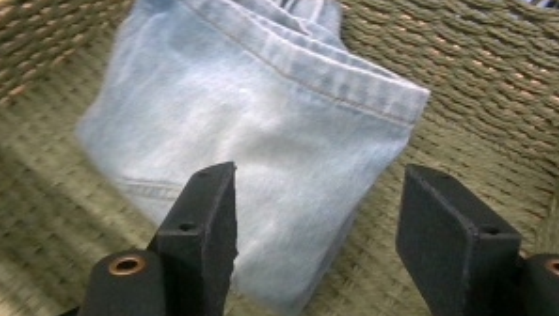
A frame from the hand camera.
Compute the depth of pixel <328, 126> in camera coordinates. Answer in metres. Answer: 0.201
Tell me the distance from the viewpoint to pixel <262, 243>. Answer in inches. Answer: 8.2
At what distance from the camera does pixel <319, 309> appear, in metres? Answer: 0.236
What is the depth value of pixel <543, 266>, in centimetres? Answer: 6.7
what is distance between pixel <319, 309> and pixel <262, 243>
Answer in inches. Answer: 2.5
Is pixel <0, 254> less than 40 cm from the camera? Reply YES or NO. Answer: YES
